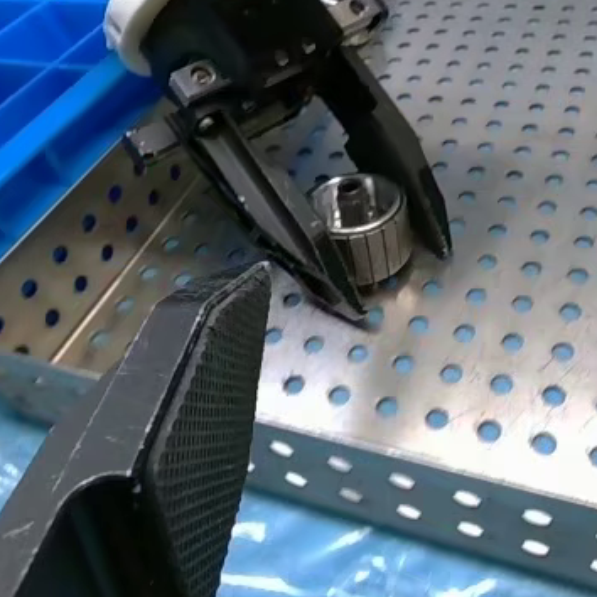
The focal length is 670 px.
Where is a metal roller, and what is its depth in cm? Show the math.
Location: (360, 208)
Edge pixels: (344, 175), (396, 270)
Apparent span = √((396 - 344)² + (270 - 175)²) = 108 px
Real span ≈ 3.7 cm
Depth = focal length × real span / apparent span = 670 × 3.7 / 108 = 23.0 cm
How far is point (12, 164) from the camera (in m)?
0.187
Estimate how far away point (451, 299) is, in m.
0.213
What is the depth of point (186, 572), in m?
0.066
